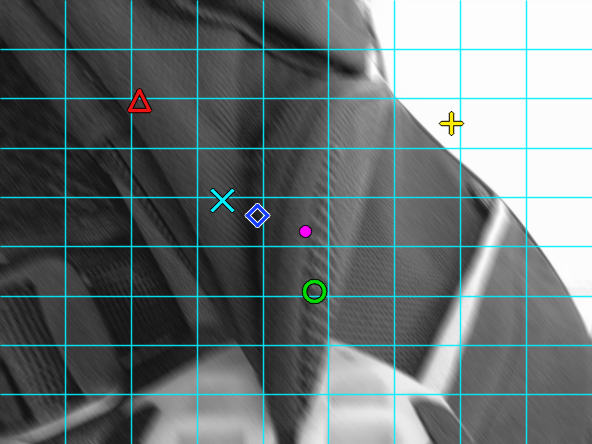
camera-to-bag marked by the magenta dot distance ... 6.8 cm.
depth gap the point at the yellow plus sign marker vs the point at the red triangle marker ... 41.1 cm.
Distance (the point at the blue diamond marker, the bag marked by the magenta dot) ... 1.2 cm.
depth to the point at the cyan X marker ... 7.4 cm.
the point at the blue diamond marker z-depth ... 7.5 cm.
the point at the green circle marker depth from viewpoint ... 6.5 cm.
